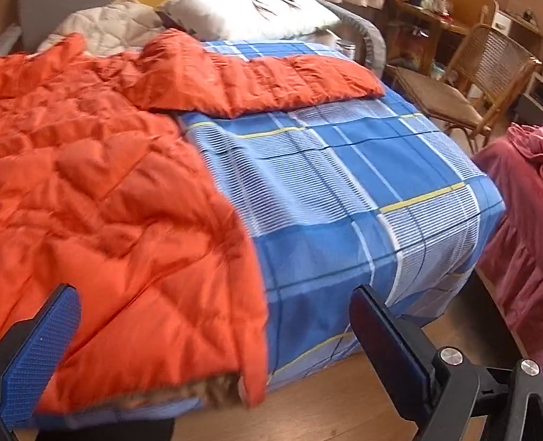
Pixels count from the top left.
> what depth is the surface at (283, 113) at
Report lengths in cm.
44 cm
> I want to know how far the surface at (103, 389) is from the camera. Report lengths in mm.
147 mm
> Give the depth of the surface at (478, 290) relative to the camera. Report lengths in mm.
875 mm
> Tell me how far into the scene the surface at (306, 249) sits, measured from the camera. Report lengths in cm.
28 cm
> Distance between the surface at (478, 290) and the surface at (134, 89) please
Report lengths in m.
1.06 m
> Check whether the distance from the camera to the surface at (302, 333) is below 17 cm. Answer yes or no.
no
